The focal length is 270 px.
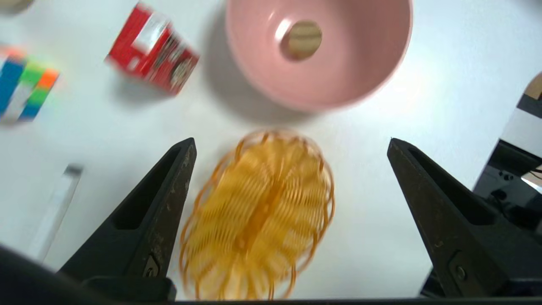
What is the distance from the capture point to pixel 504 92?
0.962ft

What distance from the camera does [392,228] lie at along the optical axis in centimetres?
30.1

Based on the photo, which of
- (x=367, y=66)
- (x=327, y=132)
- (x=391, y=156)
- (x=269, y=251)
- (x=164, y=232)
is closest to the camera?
(x=164, y=232)

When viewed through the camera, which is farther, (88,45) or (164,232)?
(88,45)

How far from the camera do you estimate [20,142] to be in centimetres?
29.7

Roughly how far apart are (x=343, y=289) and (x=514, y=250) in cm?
26.9

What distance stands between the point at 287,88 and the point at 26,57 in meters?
0.285

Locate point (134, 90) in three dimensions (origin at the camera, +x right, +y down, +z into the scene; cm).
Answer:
(-14.8, -7.0, 29.5)

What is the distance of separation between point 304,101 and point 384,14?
4.07 inches

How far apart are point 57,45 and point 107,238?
1.061 ft

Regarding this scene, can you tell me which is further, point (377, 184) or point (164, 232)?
point (377, 184)

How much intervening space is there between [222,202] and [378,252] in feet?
0.592

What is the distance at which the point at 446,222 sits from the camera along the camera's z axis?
0.275 ft

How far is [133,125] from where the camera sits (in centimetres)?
29.6

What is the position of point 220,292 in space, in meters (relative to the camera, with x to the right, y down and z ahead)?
(-0.048, 0.134, 0.262)

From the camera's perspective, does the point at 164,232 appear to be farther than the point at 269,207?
No

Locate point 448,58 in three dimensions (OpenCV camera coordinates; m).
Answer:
(0.192, -0.104, 0.292)

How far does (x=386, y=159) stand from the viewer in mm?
297

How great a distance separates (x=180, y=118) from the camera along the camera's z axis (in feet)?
0.971

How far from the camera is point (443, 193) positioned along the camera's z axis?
0.286 ft

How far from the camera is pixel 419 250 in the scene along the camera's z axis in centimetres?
30.2

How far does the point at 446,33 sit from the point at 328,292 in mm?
311

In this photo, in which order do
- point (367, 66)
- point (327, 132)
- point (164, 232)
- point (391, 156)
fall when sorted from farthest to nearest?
point (327, 132), point (367, 66), point (391, 156), point (164, 232)
